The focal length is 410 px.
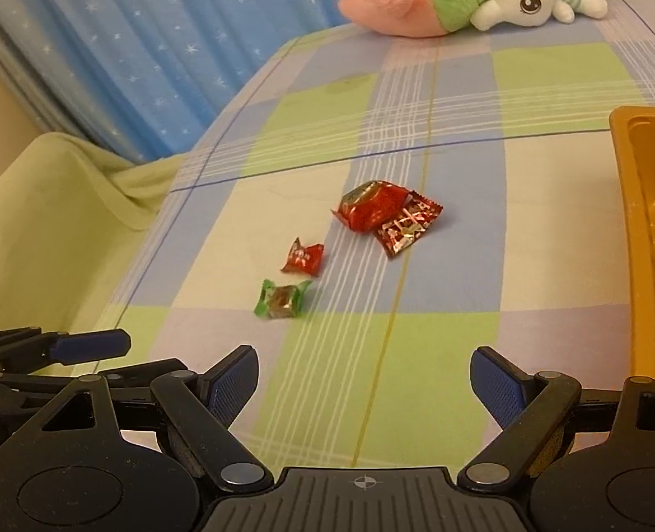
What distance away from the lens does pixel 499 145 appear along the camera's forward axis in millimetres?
332

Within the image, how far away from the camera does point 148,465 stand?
0.191 ft

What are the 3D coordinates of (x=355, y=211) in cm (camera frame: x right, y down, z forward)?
(2.0, -4.0, 30.9)

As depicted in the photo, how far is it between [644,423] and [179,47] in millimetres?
1084

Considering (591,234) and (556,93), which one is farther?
(556,93)

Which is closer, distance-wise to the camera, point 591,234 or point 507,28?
point 591,234

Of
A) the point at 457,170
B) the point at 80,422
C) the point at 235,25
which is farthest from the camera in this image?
the point at 235,25

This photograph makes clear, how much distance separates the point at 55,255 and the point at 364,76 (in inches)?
41.86

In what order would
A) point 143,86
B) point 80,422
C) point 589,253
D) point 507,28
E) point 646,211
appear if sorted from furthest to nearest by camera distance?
1. point 143,86
2. point 507,28
3. point 589,253
4. point 646,211
5. point 80,422

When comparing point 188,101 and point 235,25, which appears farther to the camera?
point 188,101

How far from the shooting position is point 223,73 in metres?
0.94

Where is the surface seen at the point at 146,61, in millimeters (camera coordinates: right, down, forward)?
(-513, -555, 987)

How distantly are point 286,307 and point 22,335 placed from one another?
18.9 centimetres

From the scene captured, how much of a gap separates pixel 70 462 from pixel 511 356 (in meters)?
0.23

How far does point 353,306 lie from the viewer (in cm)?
29.6

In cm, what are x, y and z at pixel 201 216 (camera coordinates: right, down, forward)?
(-14.4, -5.5, 46.3)

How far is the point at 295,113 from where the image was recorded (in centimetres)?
51.9

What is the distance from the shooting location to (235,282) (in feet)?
1.20

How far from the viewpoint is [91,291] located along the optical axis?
3.833 ft

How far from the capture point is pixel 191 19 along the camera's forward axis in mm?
815

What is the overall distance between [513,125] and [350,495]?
0.37m

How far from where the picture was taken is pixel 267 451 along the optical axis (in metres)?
0.25

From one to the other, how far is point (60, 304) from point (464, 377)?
1.25m
